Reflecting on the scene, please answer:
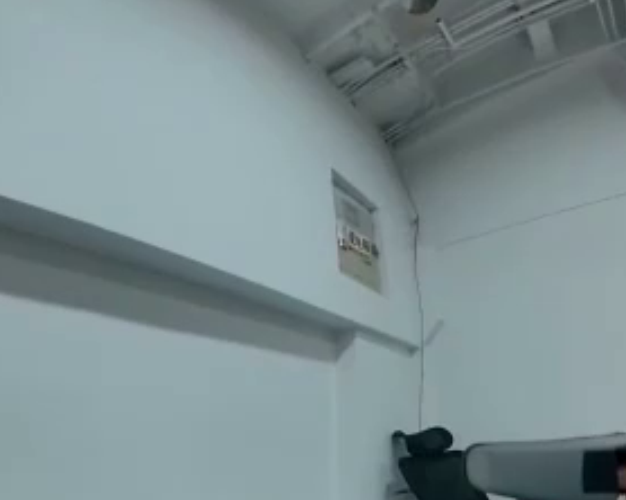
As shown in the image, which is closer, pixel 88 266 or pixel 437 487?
pixel 88 266

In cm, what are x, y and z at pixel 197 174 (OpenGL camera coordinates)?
(-33.4, 23.4, -99.6)

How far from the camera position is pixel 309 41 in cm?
201.6

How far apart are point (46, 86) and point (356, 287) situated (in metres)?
1.336

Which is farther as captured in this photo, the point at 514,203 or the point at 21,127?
the point at 514,203

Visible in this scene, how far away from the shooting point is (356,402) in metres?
1.390

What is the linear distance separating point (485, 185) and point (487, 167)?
133 millimetres

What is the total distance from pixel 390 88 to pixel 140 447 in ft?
8.116

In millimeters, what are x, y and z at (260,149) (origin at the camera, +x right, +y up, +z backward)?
(-190, 382, -1306)

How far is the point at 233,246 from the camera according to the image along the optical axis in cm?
100.9

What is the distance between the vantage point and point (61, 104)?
715 millimetres

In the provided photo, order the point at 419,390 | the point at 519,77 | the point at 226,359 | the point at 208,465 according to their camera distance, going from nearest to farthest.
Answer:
the point at 208,465 < the point at 226,359 < the point at 419,390 < the point at 519,77

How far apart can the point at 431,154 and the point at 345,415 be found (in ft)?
6.416

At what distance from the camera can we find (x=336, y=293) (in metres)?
1.393

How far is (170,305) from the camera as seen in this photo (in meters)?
0.938

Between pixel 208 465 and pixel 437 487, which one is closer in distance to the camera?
pixel 208 465

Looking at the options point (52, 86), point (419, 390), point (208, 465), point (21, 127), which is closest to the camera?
point (21, 127)

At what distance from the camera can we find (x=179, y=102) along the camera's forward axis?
1.049 metres

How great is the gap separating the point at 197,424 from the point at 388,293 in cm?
124.7

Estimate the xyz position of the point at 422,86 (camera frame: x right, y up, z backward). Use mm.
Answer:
(737, 1106, -2318)

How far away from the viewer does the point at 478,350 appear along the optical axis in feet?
6.071

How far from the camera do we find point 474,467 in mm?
149

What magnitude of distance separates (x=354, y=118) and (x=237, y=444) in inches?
80.88
